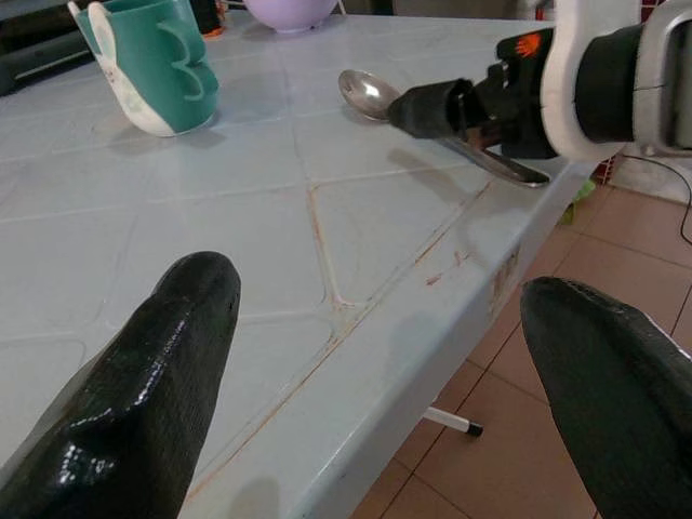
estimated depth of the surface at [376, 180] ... 265 millimeters.
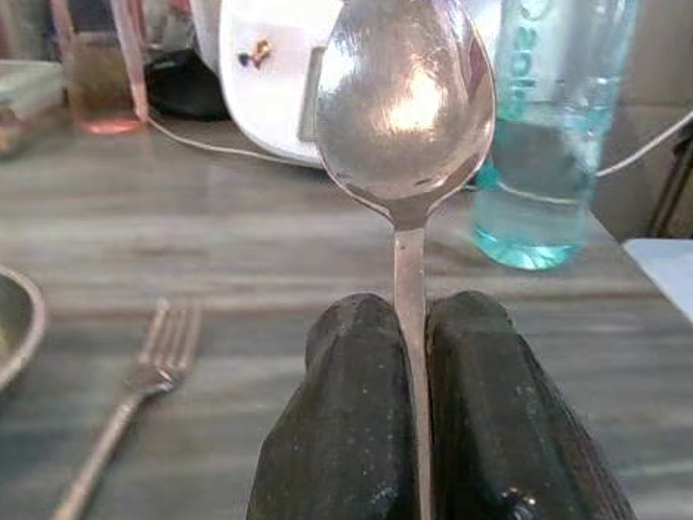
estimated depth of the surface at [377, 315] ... 87 millimeters.
